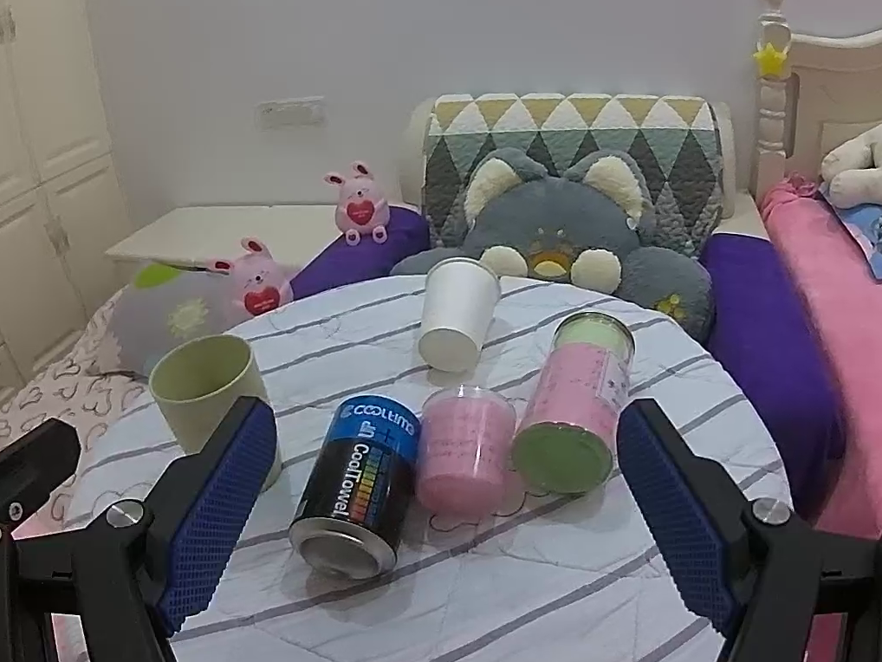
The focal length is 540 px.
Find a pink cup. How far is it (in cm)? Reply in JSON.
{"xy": [470, 422], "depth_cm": 32.4}
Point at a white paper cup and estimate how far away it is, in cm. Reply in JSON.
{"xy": [460, 293], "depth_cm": 47.3}
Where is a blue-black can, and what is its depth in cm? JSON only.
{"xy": [359, 489], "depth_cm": 28.3}
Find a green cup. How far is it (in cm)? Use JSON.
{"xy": [200, 379], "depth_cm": 36.4}
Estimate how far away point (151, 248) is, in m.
1.511
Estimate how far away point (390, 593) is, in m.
0.274
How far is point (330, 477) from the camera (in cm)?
29.2
